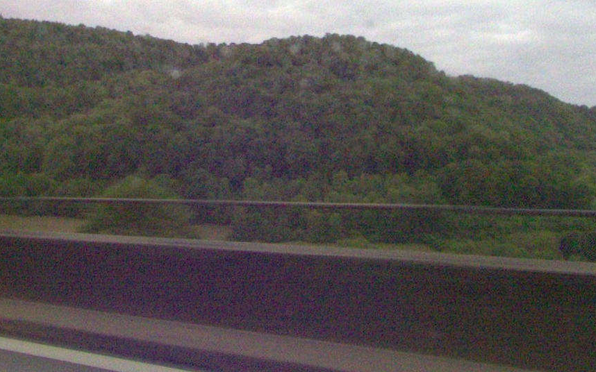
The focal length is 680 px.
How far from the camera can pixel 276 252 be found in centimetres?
605

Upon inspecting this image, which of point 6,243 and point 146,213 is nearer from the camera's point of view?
point 6,243

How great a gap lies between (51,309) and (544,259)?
478cm

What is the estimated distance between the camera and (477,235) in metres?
5.36

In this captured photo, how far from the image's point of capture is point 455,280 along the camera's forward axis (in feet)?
17.4

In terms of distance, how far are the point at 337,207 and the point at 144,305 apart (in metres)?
2.17

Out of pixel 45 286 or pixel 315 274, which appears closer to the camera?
pixel 315 274

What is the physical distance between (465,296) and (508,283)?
321 mm

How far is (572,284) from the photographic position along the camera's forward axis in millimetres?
4898

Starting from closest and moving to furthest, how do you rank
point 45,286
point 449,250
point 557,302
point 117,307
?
point 557,302
point 449,250
point 117,307
point 45,286

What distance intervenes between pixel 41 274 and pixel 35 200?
86 centimetres

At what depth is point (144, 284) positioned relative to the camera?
654 centimetres

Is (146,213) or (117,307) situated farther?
(146,213)

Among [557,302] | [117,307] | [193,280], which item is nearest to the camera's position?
[557,302]

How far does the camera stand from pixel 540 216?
204 inches

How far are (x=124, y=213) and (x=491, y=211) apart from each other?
210ft

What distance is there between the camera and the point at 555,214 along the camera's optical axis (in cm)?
514

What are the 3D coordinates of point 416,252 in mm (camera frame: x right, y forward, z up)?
(964, 5777, -531)

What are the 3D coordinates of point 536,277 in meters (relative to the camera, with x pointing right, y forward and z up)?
(1.66, 4.99, -0.62)

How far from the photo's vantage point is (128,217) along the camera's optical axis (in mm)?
69886

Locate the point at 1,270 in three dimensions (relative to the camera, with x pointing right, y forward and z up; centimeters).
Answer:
(-338, 750, -92)

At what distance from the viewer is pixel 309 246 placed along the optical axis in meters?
6.24

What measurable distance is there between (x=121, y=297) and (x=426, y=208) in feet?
10.3
